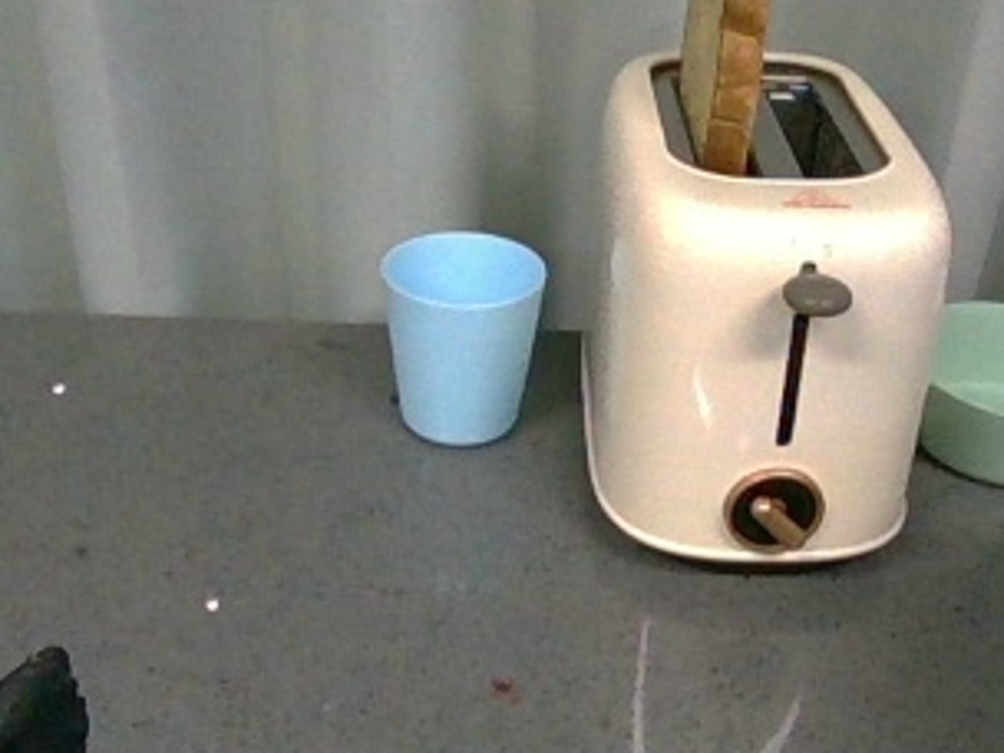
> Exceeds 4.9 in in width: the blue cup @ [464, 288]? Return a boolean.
false
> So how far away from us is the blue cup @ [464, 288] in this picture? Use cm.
65.0 cm
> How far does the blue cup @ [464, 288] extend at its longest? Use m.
0.103 m
